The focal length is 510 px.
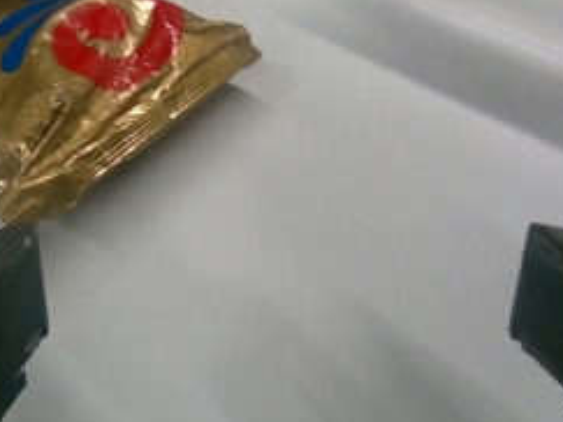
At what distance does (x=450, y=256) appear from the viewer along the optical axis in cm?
14.9

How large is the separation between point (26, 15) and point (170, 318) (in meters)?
0.11

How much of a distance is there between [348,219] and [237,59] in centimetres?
6.2

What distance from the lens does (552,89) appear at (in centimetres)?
18.0

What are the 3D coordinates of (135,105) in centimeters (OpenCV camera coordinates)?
(-4.3, -3.1, 14.4)

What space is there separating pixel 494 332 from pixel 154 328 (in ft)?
0.30

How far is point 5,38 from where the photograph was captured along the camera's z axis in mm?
148

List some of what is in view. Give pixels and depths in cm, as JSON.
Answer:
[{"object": "bag", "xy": [31, 63], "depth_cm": 14.2}]

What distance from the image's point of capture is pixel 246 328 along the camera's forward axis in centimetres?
14.0

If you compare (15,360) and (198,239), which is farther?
(198,239)

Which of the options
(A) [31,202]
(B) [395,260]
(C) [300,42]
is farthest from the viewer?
(C) [300,42]

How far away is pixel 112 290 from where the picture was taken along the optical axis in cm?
14.6

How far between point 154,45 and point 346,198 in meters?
0.08

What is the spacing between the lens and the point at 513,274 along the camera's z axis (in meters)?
0.14

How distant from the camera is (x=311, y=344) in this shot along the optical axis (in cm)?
13.7

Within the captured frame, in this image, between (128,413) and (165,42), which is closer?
(128,413)

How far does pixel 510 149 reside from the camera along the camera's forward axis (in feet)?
0.55

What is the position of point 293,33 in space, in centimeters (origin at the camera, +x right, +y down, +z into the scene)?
(0.4, -7.0, 20.1)
